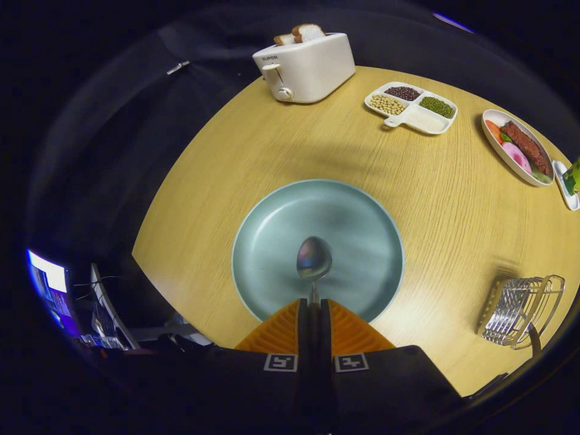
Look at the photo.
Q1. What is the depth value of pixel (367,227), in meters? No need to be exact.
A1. 0.22 m

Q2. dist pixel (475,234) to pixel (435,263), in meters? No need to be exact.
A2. 0.08 m

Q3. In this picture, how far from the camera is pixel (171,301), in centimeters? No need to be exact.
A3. 30 cm

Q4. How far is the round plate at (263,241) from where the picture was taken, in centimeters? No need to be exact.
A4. 27 cm

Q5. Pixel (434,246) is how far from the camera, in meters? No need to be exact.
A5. 0.19 m

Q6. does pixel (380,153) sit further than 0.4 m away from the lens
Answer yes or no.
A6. no

